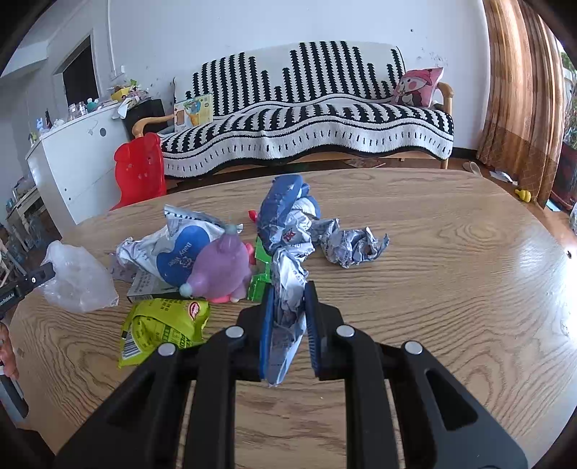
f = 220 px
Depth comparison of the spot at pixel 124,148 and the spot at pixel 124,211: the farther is the spot at pixel 124,148.
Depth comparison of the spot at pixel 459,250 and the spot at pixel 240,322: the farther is the spot at pixel 459,250.
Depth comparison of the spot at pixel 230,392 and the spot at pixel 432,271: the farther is the spot at pixel 432,271.
